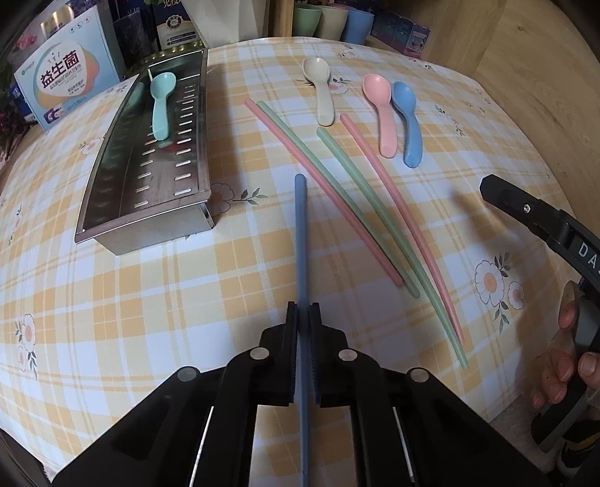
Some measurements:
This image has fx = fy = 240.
Query: Please verify whether the lens is less than 0.4 m from pixel (357, 140). Return a boolean.
Result: True
Query: How much extra depth does pixel (374, 90) have over pixel (271, 446)?
Result: 0.133 m.
Query: Which of pixel (238, 281) or pixel (302, 384) is the shorter distance from the camera?
Result: Pixel (302, 384).
Query: Depth of pixel (435, 150) from the viewer?
Result: 0.206 m.
Query: What distance separates pixel (152, 370) from the camera?
Result: 0.105 m.
